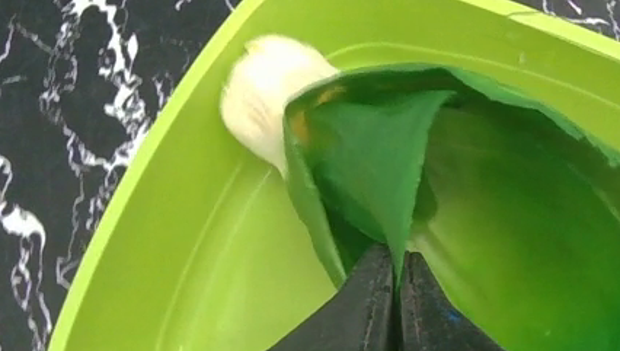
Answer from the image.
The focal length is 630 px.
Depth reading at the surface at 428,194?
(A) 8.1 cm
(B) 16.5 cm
B

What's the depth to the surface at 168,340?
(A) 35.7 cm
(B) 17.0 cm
A

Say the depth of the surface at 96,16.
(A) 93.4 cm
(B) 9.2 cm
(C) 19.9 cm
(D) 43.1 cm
D

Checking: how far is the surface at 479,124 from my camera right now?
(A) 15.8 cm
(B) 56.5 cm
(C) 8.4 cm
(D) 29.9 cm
A

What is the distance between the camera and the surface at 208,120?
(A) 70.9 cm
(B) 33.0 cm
B

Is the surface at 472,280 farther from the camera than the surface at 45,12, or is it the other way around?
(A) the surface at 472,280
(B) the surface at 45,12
B

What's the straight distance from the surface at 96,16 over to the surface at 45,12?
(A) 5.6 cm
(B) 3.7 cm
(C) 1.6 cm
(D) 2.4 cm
B

